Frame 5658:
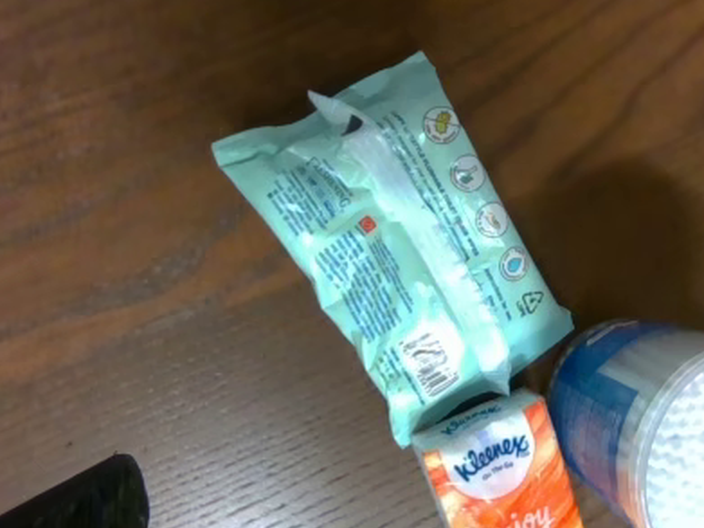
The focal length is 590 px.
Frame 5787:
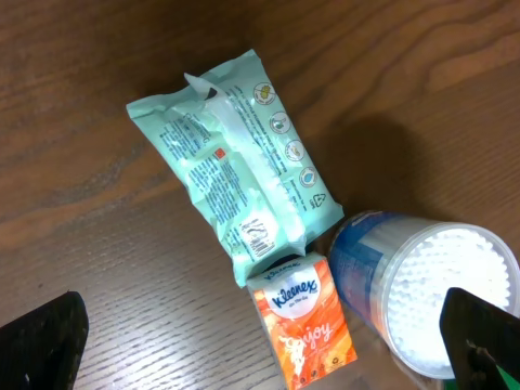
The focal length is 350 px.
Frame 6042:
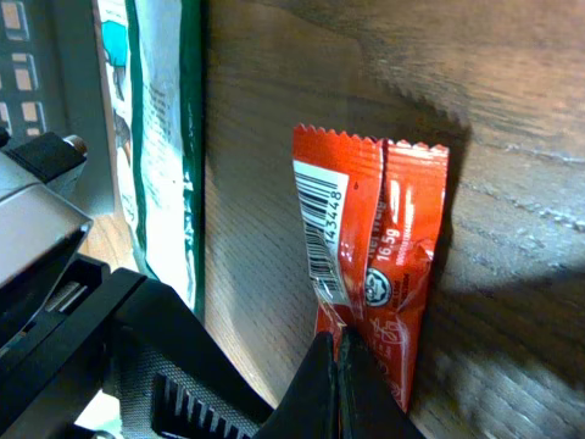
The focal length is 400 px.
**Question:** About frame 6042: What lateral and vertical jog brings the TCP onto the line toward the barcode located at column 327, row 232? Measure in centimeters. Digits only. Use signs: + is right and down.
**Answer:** -0.1, -3.1

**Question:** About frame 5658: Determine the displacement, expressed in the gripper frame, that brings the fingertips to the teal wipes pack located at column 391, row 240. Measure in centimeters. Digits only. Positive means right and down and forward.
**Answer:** -1.4, -0.1, +12.5

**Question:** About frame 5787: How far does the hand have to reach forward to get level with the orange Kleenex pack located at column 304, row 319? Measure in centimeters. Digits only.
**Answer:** 9.3

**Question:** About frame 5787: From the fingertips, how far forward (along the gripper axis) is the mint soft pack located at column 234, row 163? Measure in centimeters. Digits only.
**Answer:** 12.5

